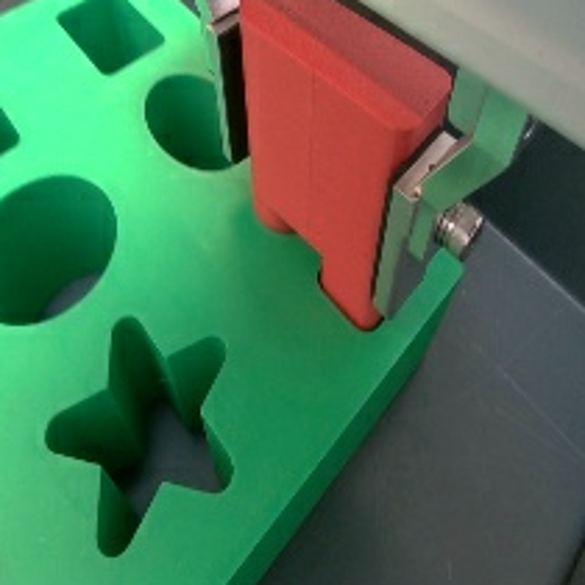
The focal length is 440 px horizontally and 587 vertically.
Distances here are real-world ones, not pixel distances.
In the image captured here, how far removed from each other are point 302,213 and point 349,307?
0.092 ft

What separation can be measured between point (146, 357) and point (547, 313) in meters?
0.189

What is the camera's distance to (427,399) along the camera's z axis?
0.631 feet

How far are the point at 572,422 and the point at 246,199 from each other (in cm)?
16.0

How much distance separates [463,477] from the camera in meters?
0.178

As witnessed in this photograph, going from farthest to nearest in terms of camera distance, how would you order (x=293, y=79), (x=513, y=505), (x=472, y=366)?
1. (x=472, y=366)
2. (x=513, y=505)
3. (x=293, y=79)

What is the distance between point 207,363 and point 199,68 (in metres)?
0.115

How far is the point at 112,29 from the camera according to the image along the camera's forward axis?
24.7cm

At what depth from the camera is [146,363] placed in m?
0.163

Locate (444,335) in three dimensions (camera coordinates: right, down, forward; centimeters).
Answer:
(7.2, 1.5, 20.6)

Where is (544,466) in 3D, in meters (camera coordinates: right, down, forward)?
(0.106, 0.055, 0.181)

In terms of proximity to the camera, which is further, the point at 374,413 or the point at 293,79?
the point at 374,413

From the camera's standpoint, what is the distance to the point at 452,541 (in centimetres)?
16.8

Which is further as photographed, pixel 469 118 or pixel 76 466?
pixel 76 466

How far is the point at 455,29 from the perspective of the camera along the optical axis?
73 millimetres

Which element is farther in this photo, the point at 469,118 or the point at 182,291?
the point at 182,291

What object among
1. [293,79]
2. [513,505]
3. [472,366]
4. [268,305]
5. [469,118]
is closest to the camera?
[469,118]

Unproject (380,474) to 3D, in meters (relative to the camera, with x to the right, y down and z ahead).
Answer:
(0.036, 0.056, 0.178)

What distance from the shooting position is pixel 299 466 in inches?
4.90

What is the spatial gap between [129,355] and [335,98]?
0.098 m

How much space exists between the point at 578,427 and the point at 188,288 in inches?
6.81

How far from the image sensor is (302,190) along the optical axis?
0.135 meters

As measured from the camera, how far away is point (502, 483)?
178mm
